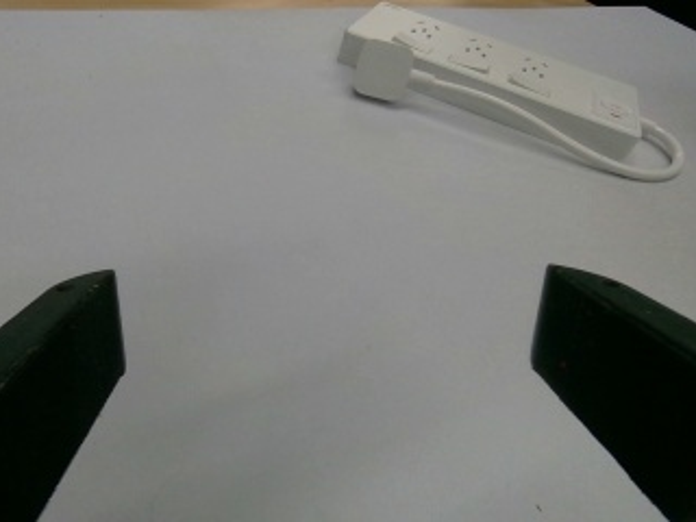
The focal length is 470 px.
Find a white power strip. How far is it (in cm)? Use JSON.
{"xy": [555, 101], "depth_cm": 31.7}
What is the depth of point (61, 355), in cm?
7.5
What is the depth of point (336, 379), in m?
0.18
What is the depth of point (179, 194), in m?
0.24
